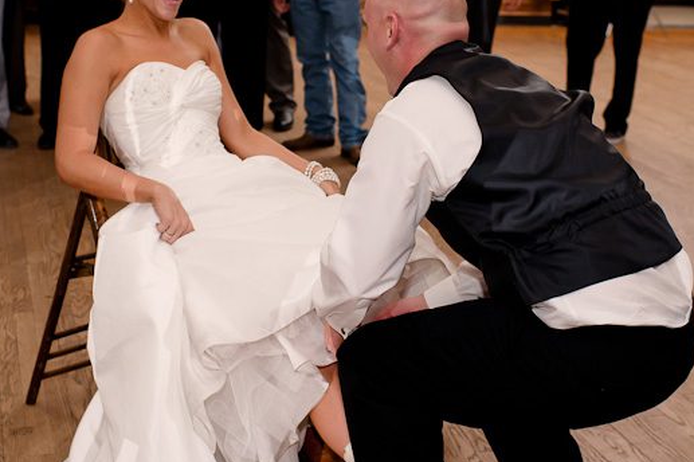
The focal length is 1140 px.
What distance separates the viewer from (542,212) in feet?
5.51

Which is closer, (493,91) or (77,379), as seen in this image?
(493,91)

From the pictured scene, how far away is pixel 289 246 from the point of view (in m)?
2.29

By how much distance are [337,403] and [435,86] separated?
81 cm

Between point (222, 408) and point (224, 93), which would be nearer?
point (222, 408)

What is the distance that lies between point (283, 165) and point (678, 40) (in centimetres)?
754

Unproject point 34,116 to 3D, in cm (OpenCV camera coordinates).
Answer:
(-164, -60, 594)

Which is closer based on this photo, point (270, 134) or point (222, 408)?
point (222, 408)

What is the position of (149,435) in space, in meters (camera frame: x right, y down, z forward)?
(-0.38, 0.39, 2.20)

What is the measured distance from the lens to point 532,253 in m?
1.71

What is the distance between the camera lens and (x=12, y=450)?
2564mm

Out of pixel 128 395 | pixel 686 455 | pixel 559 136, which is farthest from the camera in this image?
pixel 686 455

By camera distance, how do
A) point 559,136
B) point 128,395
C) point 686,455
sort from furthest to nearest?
point 686,455, point 128,395, point 559,136

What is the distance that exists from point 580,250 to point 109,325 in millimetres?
1025

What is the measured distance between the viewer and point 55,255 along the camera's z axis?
3.85 meters

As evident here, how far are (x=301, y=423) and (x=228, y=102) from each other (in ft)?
2.96

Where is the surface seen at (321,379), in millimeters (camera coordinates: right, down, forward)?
(-50, 287, 2232)

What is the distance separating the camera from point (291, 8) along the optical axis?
529cm

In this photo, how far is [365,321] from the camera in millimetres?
1910

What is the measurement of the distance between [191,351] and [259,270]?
0.67 ft

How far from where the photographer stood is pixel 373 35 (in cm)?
184

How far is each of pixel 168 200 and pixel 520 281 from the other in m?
0.93

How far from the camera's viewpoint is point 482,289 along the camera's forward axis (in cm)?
189
